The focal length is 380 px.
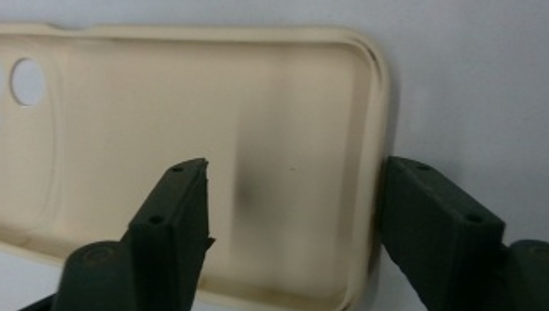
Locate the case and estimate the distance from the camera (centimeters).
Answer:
[113,141], 13.4 centimeters

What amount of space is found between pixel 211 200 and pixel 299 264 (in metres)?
0.036

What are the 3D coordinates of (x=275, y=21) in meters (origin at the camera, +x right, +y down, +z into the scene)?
(0.000, -0.040, 0.114)

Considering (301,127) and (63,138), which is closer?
(301,127)

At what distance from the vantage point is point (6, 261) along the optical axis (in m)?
0.158

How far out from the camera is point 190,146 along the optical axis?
0.126 m

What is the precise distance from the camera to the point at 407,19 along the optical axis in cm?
10.4

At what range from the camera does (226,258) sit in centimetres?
12.7

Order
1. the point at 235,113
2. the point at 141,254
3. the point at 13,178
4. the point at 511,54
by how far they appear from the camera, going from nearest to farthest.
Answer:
the point at 141,254 < the point at 511,54 < the point at 235,113 < the point at 13,178

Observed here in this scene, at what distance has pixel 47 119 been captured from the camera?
0.463 ft

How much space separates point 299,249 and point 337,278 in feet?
0.048

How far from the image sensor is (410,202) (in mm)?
82

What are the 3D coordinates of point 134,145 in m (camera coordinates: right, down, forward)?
(-0.049, -0.004, 0.132)

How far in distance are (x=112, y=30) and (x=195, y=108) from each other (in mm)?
40

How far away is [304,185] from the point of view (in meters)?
0.117

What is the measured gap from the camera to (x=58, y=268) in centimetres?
15.0

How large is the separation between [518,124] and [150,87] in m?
0.111

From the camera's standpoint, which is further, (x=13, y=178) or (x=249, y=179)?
(x=13, y=178)
